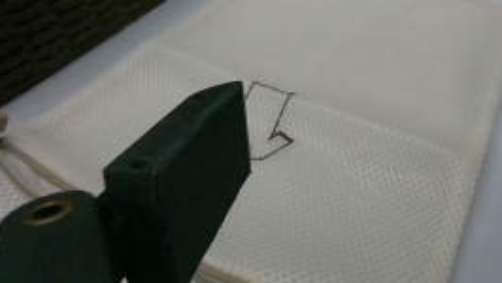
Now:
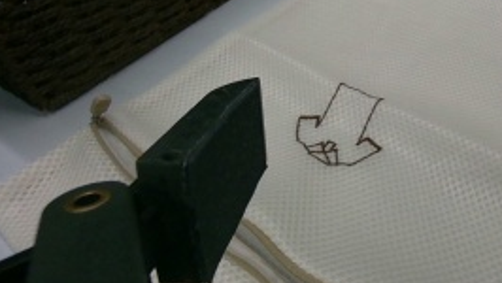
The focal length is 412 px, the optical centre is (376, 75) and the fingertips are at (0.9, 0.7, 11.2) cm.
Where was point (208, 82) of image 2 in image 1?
[120, 92]
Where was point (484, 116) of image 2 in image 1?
[393, 100]
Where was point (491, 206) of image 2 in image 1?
[396, 183]
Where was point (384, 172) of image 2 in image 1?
[293, 163]
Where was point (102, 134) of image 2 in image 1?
[0, 155]
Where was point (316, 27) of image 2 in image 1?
[233, 31]
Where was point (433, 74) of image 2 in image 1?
[346, 66]
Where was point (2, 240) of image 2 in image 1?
out of view
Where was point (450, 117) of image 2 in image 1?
[360, 105]
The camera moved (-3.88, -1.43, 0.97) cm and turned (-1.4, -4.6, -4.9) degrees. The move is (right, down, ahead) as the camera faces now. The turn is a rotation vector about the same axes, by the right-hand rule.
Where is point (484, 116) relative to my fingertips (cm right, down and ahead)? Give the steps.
Same point in image 1: (393, 100)
Lens distortion: small
Without the rotation = (393, 100) rotated by (1.4, 4.6, 4.9) degrees = (424, 93)
Shift in x = 424 - 484 = -60 px
Pixels from centre = 424 - 376 = 48 px
Depth = (focal length × move right - pixels from centre × move ahead) / shift = (412 × (-3.88) - 48 × 0.97) / (-60) = (-1598.56 - 46.56) / (-60) = -1645.12 / (-60) = 27.4 cm
Right of the camera = (x - centre x) × depth / focal length = (484 - 376) × 27.4 / 412 = 7.2 cm
Down from the camera = (y - centre y) × depth / focal length = (116 - 75) × 27.4 / 412 = 2.7 cm
From the fingertips = (right, down, depth) - fingertips = (7.2, 2.7, 27.4) - (0.9, 0.7, 11.2) = (6.3, 2.0, 16.2) cm
Between the fingers? no
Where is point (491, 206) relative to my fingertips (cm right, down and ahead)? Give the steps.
Same point in image 1: (396, 183)
Lens distortion: small
Without the rotation = (396, 183) rotated by (1.4, 4.6, 4.9) degrees = (420, 176)
Shift in x = 420 - 491 = -71 px
Pixels from centre = 420 - 376 = 44 px
Depth = (focal length × move right - pixels from centre × move ahead) / shift = (412 × (-3.88) - 44 × 0.97) / (-71) = (-1598.56 - 42.68) / (-71) = -1641.24 / (-71) = 23.1 cm
Right of the camera = (x - centre x) × depth / focal length = (491 - 376) × 23.1 / 412 = 6.4 cm
Down from the camera = (y - centre y) × depth / focal length = (206 - 75) × 23.1 / 412 = 7.3 cm
From the fingertips = (right, down, depth) - fingertips = (6.4, 7.3, 23.1) - (0.9, 0.7, 11.2) = (5.5, 6.6, 11.9) cm
Between the fingers? no
